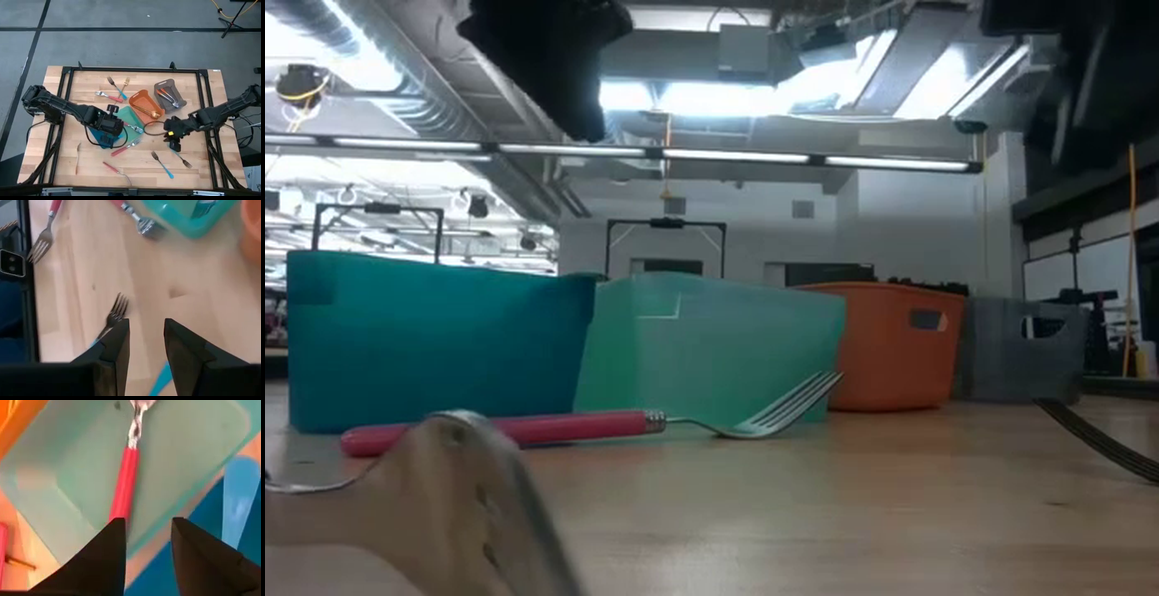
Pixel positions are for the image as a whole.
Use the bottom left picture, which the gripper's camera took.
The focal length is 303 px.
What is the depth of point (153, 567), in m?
0.269
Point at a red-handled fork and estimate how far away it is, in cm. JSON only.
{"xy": [134, 446], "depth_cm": 25.5}
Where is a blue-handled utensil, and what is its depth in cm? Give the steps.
Position in the image: (238, 496)
Edges: (223, 498), (252, 505)
Size in the image = √((252 - 223)² + (505 - 498)²) = 30 px
Actual size ≈ 1.7 cm
Depth = focal length × actual size / size in the image = 303 × 1.7 / 30 = 17.2 cm
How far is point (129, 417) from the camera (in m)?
0.274
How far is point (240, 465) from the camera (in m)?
0.176
